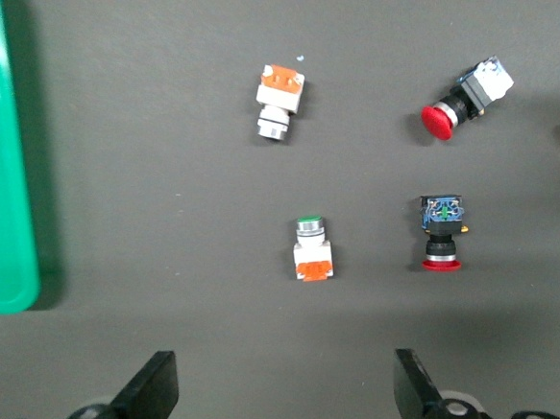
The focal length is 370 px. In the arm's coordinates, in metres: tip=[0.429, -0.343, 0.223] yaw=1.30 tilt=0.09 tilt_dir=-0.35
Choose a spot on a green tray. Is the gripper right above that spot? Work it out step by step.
Green tray: pixel (20, 283)
Spot straight below the gripper: (301, 258)
Gap right in the picture ≈ -0.300 m
Gap up in the picture ≈ -0.026 m
Picture right, in the arm's axes = (cos(yaw), sin(yaw)) = (cos(1.30), sin(1.30)) = (0.267, 0.964)
Picture up, in the arm's axes = (-sin(yaw), cos(yaw)) = (-0.964, 0.267)
Move = gap right × picture right + gap up × picture up = -0.300 × (0.267, 0.964) + (-0.026) × (-0.964, 0.267) = (-0.055, -0.296) m
Target = tip + move = (0.429, -0.343) + (-0.055, -0.296) = (0.374, -0.639) m
Length of the move = √((-0.055)² + (-0.296)²) = 0.301 m
Lined up (within 0.02 m)? 0.301 ≥ 0.02, so no
